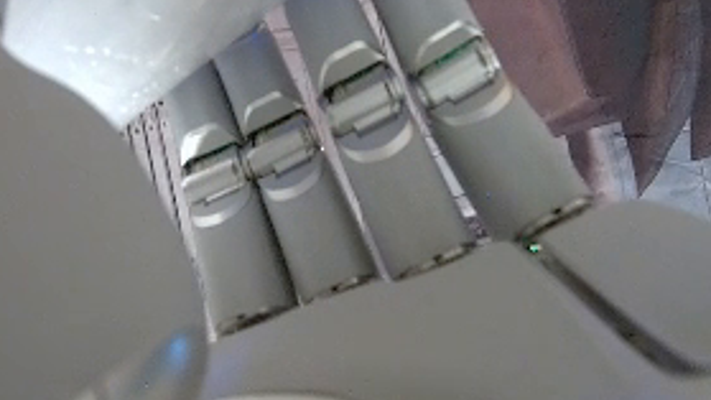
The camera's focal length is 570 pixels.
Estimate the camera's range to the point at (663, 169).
I'd say 670 mm.
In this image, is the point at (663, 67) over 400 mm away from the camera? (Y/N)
Y
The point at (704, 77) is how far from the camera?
The depth is 671 mm.
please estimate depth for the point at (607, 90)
639 mm.
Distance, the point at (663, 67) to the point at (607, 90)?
Roughly 72 mm.
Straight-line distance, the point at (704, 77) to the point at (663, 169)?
It's about 101 mm.
